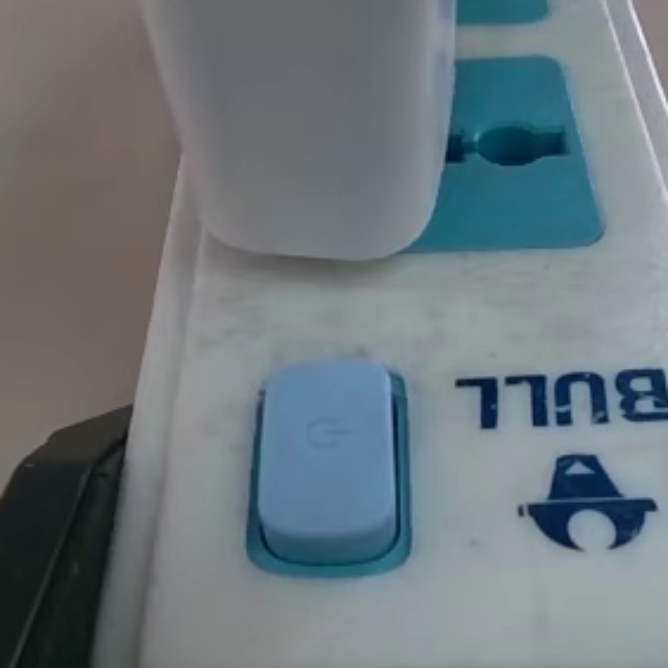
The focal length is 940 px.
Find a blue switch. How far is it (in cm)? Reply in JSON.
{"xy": [330, 465], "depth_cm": 7.4}
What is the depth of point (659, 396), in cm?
8.1
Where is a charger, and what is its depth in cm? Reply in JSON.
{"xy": [297, 8], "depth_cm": 6.7}
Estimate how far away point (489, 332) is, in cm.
8.6
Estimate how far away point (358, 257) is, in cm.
9.0
